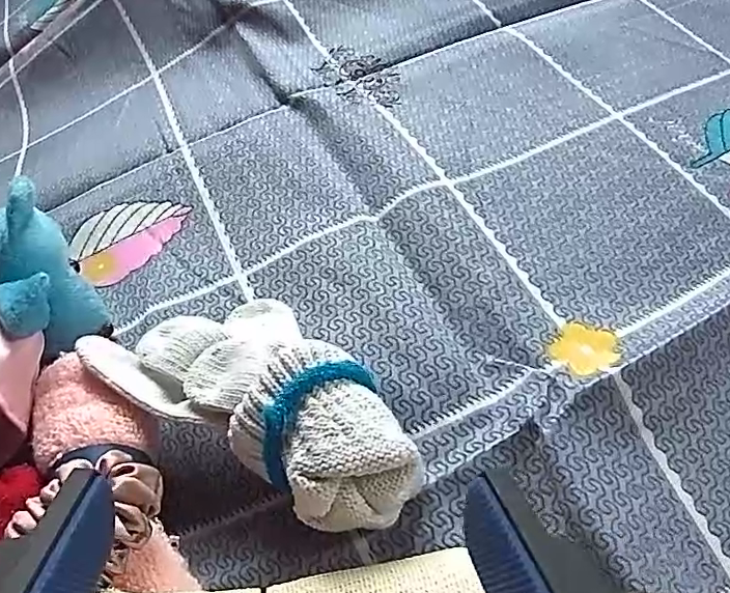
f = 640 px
- depth to the spot at (x=648, y=538): 17.2 centimetres
- estimated 3D distance, the spot at (x=648, y=538) to the spot at (x=541, y=322): 9.0 centimetres
- less depth (the spot at (x=546, y=274) vs the spot at (x=722, y=554)): the spot at (x=722, y=554)
- distance the spot at (x=316, y=541) to the spot at (x=544, y=472): 7.5 centimetres
- measured depth of the spot at (x=316, y=541): 19.1 centimetres
